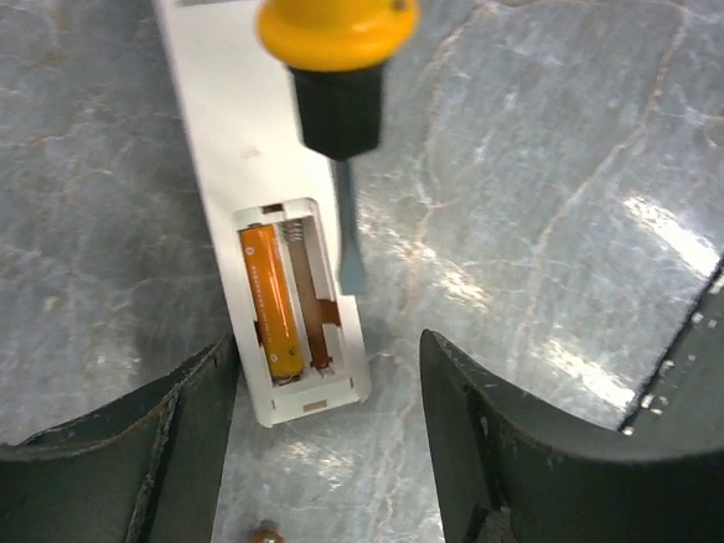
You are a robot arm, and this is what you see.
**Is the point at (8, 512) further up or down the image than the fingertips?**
Down.

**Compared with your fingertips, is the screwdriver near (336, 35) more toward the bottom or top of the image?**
Top.

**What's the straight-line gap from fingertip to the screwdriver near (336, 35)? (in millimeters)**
~106mm.

